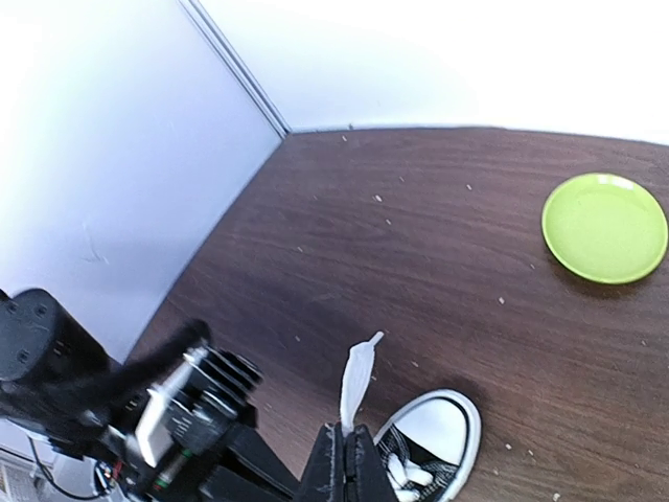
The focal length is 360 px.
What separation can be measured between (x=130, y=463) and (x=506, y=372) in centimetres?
31.5

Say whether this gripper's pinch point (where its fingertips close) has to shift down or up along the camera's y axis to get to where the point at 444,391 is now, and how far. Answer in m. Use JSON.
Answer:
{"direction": "down", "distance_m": 0.072}

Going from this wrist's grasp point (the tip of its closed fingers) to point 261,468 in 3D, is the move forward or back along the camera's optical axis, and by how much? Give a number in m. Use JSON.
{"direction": "forward", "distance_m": 0.071}

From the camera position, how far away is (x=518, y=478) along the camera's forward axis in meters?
0.235

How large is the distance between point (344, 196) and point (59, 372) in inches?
19.25

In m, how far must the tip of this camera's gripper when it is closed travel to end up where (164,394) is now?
0.069

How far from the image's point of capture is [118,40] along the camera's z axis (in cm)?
52.3

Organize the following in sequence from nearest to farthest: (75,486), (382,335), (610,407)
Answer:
(610,407), (382,335), (75,486)

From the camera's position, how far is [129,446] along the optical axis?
158mm

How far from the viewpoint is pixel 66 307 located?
542mm

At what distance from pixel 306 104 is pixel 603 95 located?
59.3cm

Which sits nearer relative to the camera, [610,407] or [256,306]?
[610,407]

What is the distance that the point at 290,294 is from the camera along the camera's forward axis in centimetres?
49.7

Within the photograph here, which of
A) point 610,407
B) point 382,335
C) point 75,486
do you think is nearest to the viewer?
point 610,407

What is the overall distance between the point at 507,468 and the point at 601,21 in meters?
0.499

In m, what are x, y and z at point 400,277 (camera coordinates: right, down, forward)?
(0.074, 0.035, 0.426)

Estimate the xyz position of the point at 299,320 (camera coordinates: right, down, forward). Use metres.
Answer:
(-0.053, 0.094, 0.460)

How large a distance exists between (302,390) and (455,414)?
0.632 feet

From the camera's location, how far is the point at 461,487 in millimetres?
253

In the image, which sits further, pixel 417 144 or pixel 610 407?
pixel 417 144

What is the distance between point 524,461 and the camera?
0.241 meters

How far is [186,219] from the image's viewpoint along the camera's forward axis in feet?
2.378

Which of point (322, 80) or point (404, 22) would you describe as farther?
point (322, 80)

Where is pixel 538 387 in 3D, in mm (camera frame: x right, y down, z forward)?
(184, 128, 275)

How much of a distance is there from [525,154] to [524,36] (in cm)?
16.8

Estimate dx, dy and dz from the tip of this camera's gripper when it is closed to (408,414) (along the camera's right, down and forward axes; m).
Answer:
(0.060, 0.094, 0.198)

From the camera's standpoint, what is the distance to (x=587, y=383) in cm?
25.2
